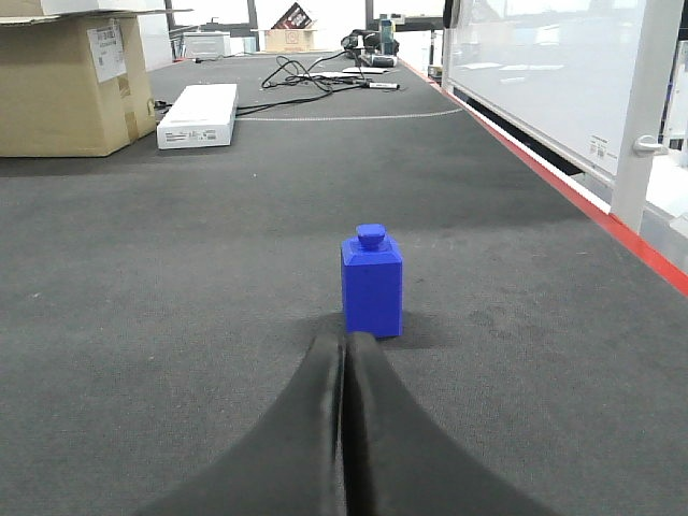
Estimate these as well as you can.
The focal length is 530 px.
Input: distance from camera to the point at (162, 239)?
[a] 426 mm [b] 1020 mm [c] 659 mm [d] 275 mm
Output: c
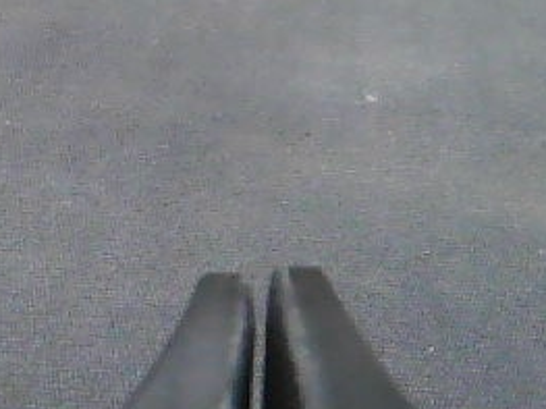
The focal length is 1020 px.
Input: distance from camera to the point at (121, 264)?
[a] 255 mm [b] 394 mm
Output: b
